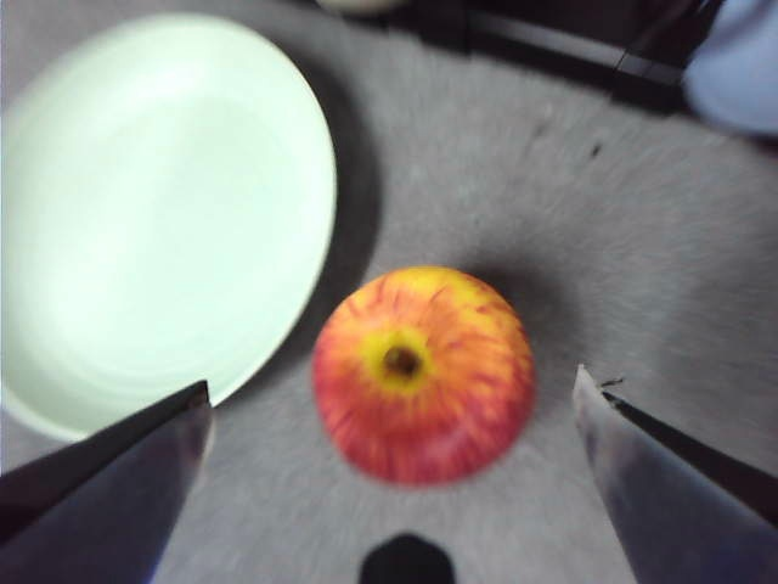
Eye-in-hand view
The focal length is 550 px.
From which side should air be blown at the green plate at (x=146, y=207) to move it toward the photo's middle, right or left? left
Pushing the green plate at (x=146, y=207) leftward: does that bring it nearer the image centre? no
